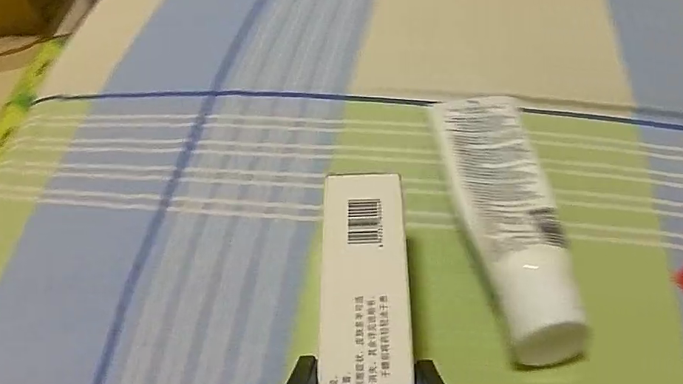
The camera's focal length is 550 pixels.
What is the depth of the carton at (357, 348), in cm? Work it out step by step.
Actual span: about 2.4 cm
Edge pixels: (317, 348), (413, 348)
Span in the image = 413 - 317 = 96 px
Depth = focal length * actual span / span in the image = 550 * 2.4 / 96 = 13.8 cm
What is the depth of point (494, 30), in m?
0.29
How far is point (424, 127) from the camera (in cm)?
25.4
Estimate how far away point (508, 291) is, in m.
0.18
